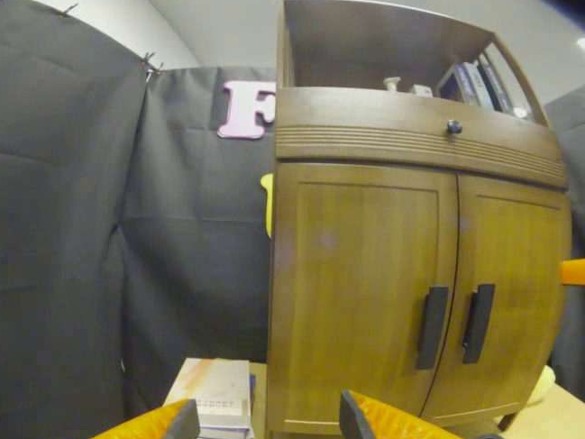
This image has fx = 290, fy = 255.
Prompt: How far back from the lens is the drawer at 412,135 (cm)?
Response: 41.5 centimeters

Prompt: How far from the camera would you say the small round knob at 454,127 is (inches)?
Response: 15.6 inches

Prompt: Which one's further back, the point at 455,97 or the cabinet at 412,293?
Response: the point at 455,97

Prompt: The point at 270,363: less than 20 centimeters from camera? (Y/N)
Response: N

